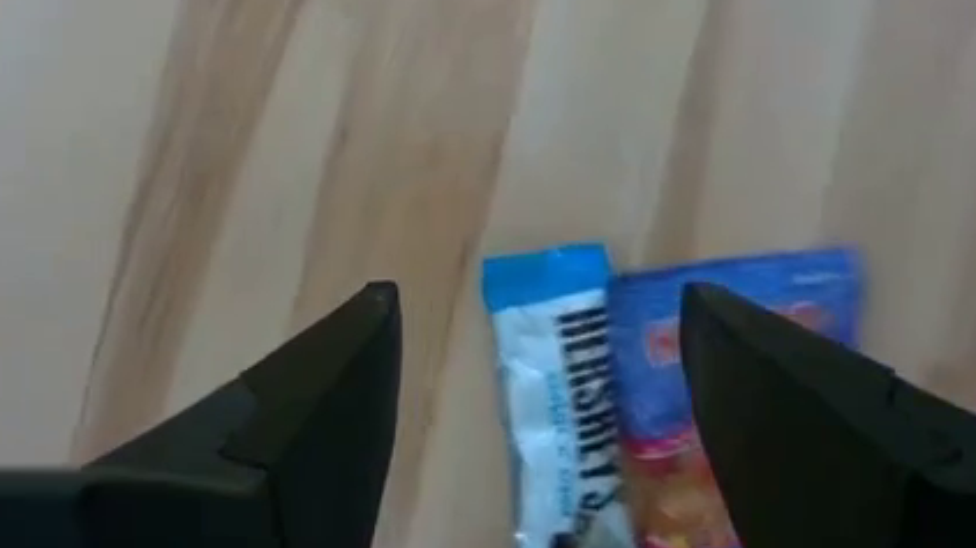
> If the purple packet located at (655, 380) gets towed away from the middle of the image, which side goes first, right or left? Answer in JSON.
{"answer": "right"}
> Does dragging the purple packet located at (655, 380) rightward take it away from the middle of the image? Answer in JSON.
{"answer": "yes"}
